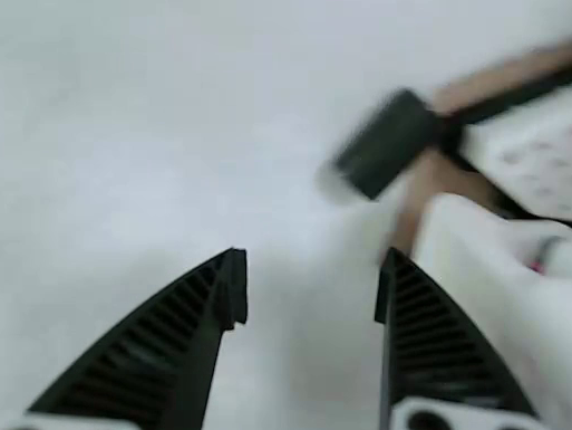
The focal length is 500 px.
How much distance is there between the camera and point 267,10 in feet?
0.47

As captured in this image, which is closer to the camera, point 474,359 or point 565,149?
point 474,359

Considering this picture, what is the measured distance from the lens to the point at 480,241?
0.14 m

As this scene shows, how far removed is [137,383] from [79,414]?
11 mm

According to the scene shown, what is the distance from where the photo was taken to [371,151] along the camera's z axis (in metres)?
0.15

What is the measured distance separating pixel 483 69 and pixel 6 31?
0.14 metres

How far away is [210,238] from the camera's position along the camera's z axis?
0.17 metres

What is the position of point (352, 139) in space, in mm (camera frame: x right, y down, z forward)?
(22, -24, 162)

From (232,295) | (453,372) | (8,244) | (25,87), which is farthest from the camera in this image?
(8,244)

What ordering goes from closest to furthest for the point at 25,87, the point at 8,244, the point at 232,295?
1. the point at 232,295
2. the point at 25,87
3. the point at 8,244

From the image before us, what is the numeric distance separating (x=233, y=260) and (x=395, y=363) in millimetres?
52

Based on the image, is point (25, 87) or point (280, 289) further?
point (280, 289)

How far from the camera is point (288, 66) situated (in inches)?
5.90

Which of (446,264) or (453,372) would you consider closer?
(453,372)

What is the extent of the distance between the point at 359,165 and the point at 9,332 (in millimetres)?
140

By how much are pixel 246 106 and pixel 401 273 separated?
0.230ft

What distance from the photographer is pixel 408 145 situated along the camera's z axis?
0.15 metres

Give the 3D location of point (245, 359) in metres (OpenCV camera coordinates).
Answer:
(-0.016, 0.057, 0.201)

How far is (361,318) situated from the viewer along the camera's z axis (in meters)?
0.20

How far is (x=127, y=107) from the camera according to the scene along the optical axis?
150 mm

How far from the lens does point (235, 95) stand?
15.2cm

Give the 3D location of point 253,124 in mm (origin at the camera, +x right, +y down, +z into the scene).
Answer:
(-10, -28, 157)
